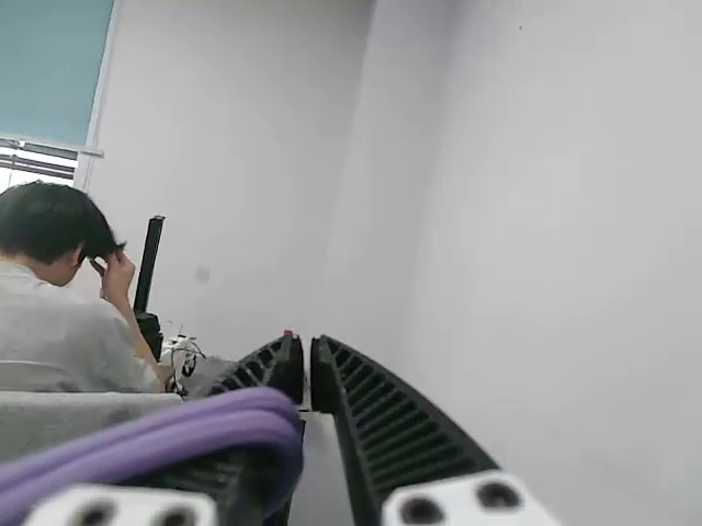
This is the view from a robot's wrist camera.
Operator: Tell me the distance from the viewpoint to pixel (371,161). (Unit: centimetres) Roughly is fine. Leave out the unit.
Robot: 163
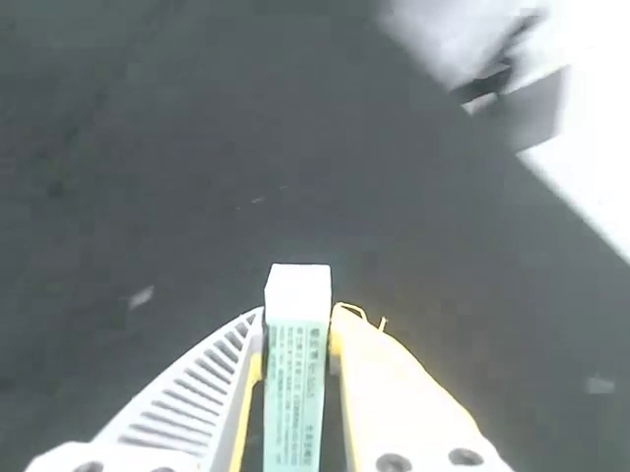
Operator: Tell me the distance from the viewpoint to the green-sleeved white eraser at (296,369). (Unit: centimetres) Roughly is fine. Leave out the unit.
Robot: 13
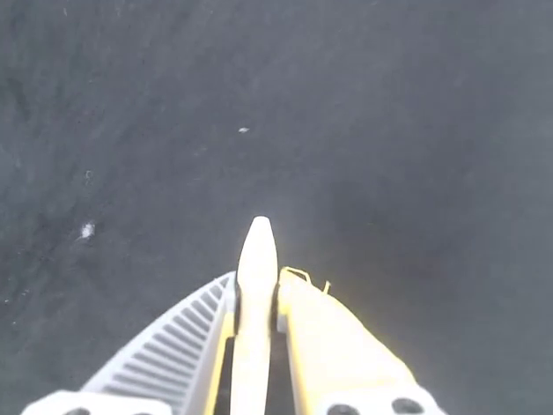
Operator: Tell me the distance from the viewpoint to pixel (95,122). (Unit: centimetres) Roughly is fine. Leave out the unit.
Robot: 19
